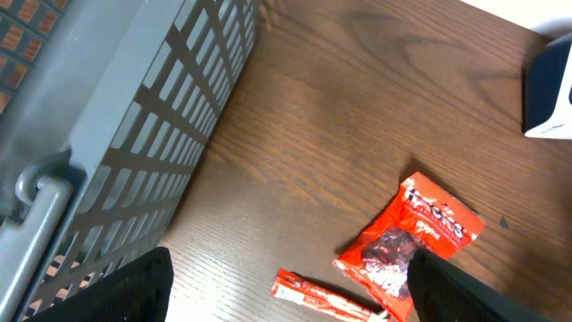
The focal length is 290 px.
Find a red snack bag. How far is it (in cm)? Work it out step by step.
Location: (425, 220)
Opposite edges: (369, 291), (452, 196)
Span in pixels = √((452 − 369)² + (291 − 196)²) = 126 px
True span ≈ 15.5 cm
Depth = focal length × true span ÷ span in pixels = 290 × 15.5 ÷ 126 = 35.7 cm
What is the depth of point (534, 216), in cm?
38.3
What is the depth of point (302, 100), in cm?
39.4
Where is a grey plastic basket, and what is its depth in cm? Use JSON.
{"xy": [139, 131], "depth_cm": 16.4}
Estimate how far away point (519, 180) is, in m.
0.388
